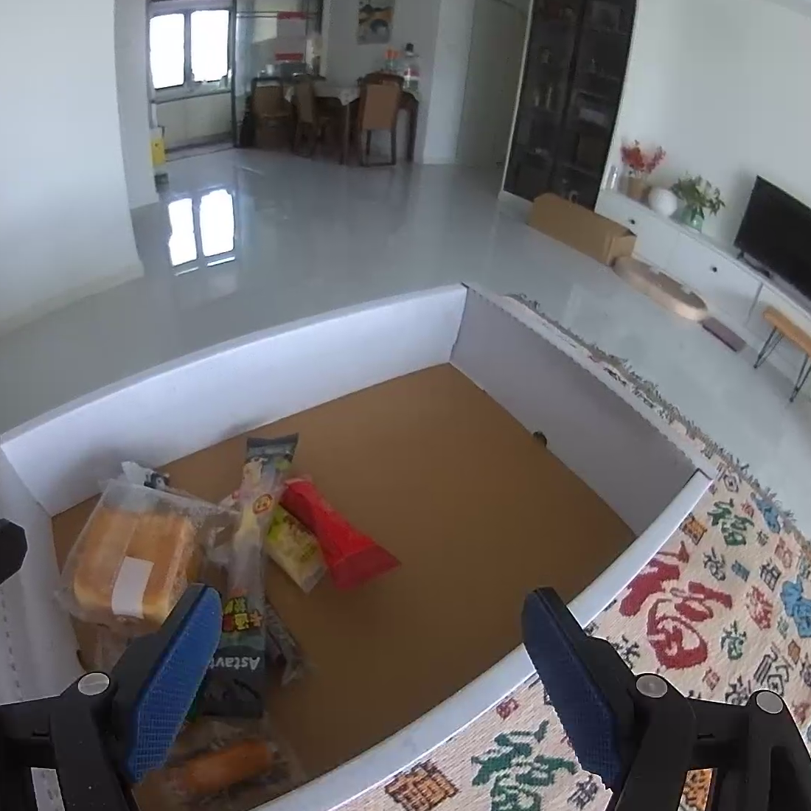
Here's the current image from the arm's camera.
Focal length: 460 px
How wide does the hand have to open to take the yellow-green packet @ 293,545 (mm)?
Around 33 mm, I'd say.

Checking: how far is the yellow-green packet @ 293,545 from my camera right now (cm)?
Close to 31.2 cm.

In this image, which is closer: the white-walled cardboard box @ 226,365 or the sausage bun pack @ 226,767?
The sausage bun pack sits closer.

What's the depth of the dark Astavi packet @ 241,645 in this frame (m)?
0.240 m from the camera.

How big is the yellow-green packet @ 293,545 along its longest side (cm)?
I'd say 5.3 cm.

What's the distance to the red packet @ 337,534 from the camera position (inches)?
Estimated at 11.5 in.

